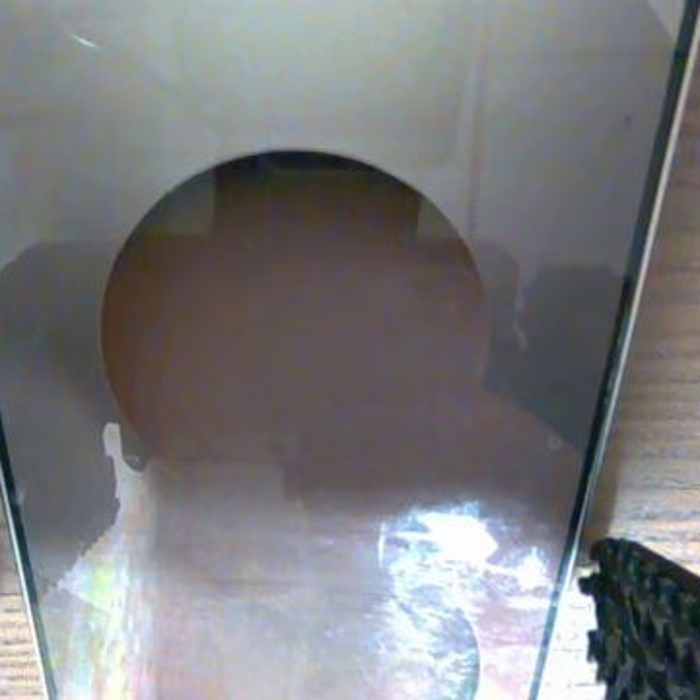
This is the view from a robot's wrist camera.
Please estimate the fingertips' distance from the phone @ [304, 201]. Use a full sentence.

From the end effector fingertips to the phone @ [304, 201] it is 2.2 in.

